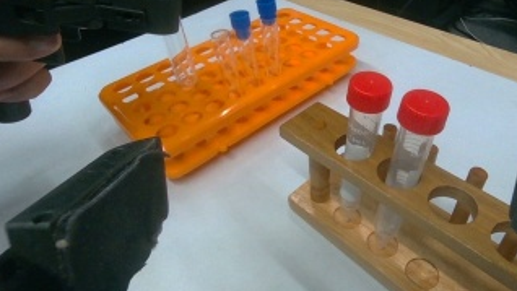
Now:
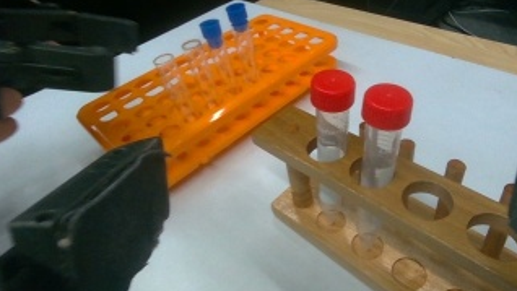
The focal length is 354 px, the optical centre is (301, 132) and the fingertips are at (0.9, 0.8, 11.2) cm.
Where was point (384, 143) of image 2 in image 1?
[413, 147]
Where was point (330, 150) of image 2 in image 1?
[358, 149]
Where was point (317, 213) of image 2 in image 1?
[334, 209]
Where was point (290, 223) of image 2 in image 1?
[306, 216]
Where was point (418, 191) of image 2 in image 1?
[442, 195]
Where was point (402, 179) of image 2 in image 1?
[428, 183]
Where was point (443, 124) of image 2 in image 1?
[459, 131]
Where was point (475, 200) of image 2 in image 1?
[499, 208]
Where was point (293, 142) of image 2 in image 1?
[320, 138]
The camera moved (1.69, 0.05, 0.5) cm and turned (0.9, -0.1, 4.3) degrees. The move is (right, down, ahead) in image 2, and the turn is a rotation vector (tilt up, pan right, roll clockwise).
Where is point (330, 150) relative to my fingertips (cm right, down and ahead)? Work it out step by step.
Same point in image 1: (358, 149)
Lens distortion: small
With the camera's turn undone = (358, 149) rotated by (-0.9, 0.1, -4.3) degrees = (360, 150)
Disparity in x = 360 - 330 = 30 px
Pixels from centre = 360 - 301 = 59 px
Depth = (focal length * move right - pixels from centre * move ahead) / disparity = (354 * 1.69 - 59 * 0.5) / 30 = (598.26 - 29.5) / 30 = 568.76 / 30 = 19.0 cm
Right of the camera = (x - centre x) * depth / focal length = (330 - 301) * 19.0 / 354 = 1.6 cm
Down from the camera = (y - centre y) * depth / focal length = (150 - 132) * 19.0 / 354 = 1.0 cm
Offset = (right, down, depth) - fingertips = (1.6, 1.0, 19.0) - (0.9, 0.8, 11.2) = (0.7, 0.2, 7.8) cm
Between the fingers? no
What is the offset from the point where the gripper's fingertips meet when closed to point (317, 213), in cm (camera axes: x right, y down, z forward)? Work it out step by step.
Same point in image 1: (334, 209)
Lens distortion: small
With the camera's turn undone = (334, 209) rotated by (-0.9, 0.1, -4.3) degrees = (341, 212)
Disparity in x = 341 - 317 = 24 px
Pixels from centre = 341 - 301 = 40 px
Depth = (focal length * move right - pixels from centre * move ahead) / disparity = (354 * 1.69 - 40 * 0.5) / 24 = (598.26 - 20) / 24 = 578.26 / 24 = 24.1 cm
Right of the camera = (x - centre x) * depth / focal length = (317 - 301) * 24.1 / 354 = 1.1 cm
Down from the camera = (y - centre y) * depth / focal length = (213 - 132) * 24.1 / 354 = 5.5 cm
Offset = (right, down, depth) - fingertips = (1.1, 5.5, 24.1) - (0.9, 0.8, 11.2) = (0.2, 4.7, 12.9) cm
Between the fingers? no
